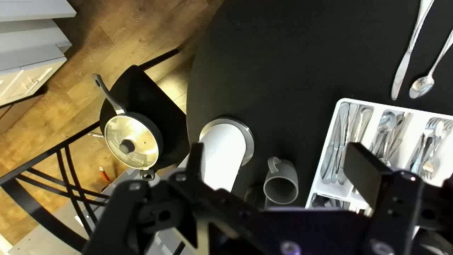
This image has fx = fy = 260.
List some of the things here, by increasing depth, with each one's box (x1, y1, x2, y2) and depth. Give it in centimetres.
- silver table knife: [391, 0, 434, 100]; 51.6 cm
- silver spoon: [409, 29, 453, 98]; 57.2 cm
- white cutlery tray: [305, 98, 453, 209]; 60.0 cm
- gray mug: [263, 157, 298, 204]; 72.9 cm
- black metal chair: [99, 49, 190, 179]; 118.0 cm
- white drawer cabinet: [0, 57, 67, 106]; 156.0 cm

